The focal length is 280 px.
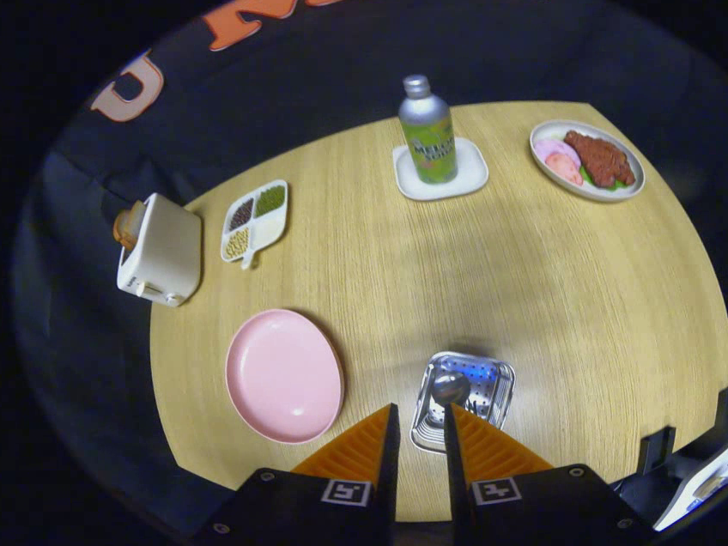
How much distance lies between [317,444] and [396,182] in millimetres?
455

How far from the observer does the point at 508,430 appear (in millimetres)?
232

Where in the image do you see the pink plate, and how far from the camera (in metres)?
(284,374), 0.356 metres

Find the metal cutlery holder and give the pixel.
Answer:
[485,394]

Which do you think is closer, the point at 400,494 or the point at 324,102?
the point at 400,494

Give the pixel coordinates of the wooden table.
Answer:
(567,319)

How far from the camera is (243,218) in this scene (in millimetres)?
511

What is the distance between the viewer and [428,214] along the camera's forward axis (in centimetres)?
37.7

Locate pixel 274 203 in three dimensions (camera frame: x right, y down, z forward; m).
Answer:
(-0.170, -0.146, 0.490)

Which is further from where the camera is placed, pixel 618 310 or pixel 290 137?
pixel 290 137

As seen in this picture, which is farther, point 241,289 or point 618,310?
point 241,289

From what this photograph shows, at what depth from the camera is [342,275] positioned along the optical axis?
389 millimetres

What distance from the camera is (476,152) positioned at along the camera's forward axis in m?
0.383

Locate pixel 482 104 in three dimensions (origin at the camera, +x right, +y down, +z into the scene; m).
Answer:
(0.213, -0.405, 0.437)

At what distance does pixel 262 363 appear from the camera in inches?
14.63

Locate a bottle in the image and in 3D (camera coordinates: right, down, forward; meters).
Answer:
[427, 130], at (0.062, -0.187, 0.276)

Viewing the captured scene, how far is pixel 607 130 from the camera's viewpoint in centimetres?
31.4

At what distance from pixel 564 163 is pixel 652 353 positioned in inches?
12.87

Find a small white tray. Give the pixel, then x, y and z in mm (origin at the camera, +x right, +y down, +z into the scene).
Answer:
(465, 175), at (142, -169, 374)

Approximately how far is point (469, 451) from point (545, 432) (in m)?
0.239

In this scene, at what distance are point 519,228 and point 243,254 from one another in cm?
43.5

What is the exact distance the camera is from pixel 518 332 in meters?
0.273

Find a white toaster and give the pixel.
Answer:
(160, 248)
